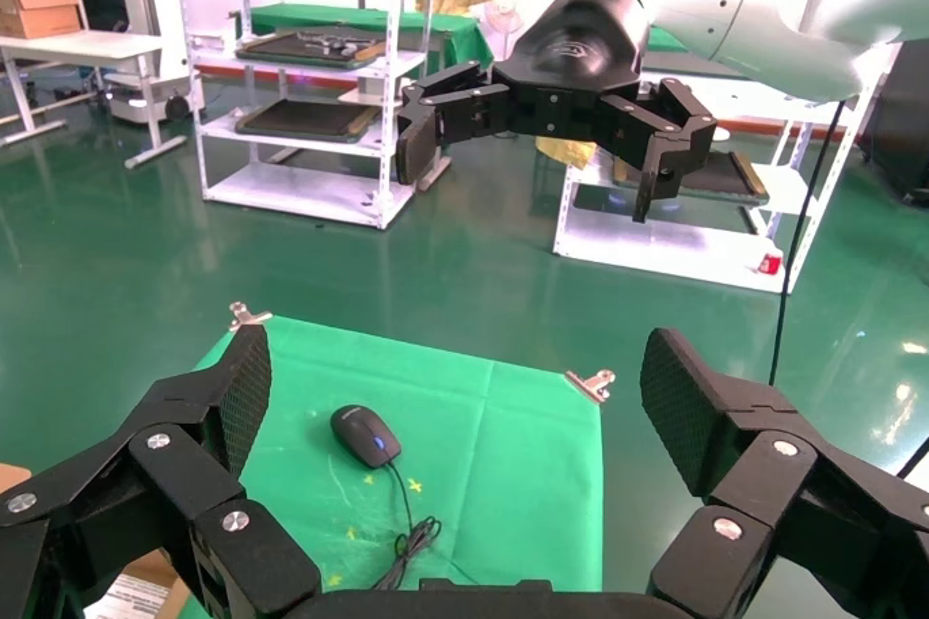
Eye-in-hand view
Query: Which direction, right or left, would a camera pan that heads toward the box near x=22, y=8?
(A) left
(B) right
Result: (A) left
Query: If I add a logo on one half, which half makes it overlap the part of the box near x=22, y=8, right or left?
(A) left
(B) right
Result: (A) left
